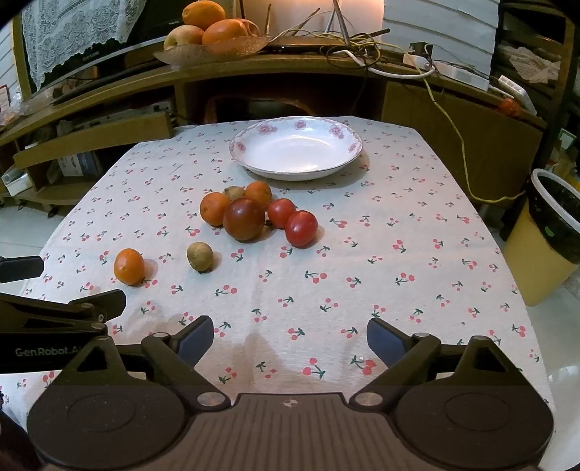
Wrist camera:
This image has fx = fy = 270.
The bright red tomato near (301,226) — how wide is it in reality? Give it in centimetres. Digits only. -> 2.9
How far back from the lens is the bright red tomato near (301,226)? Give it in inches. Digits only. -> 9.8
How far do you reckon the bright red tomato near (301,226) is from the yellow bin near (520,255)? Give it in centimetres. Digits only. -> 58.8
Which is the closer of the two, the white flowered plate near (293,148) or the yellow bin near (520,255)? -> white flowered plate
